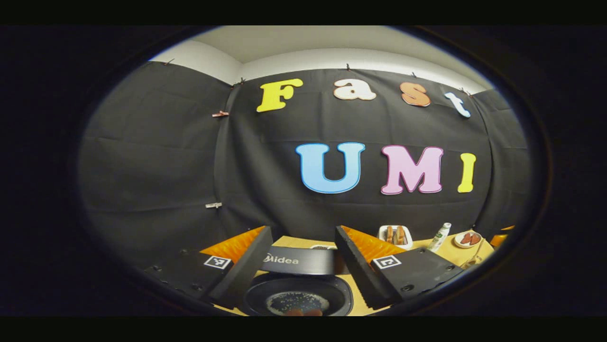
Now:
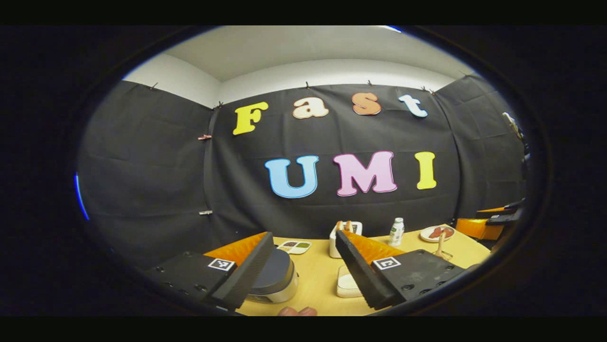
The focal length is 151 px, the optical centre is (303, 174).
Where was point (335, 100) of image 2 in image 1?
[381, 85]
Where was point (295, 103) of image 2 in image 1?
[335, 83]
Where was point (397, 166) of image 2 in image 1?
[445, 165]
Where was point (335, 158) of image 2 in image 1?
[385, 149]
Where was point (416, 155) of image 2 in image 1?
[462, 155]
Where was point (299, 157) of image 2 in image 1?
[341, 143]
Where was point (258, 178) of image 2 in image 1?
[285, 166]
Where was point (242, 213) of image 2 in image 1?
[260, 207]
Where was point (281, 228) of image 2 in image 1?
[308, 229]
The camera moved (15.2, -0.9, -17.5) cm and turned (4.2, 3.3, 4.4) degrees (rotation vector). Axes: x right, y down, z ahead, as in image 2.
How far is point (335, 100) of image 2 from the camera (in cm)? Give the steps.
Match in image 1: (381, 85)
Lens distortion: too large to triangulate
Depth ≈ 83.6 cm
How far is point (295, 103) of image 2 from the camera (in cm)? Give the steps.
Match in image 1: (335, 83)
Lens distortion: too large to triangulate
Depth ≈ 86.9 cm
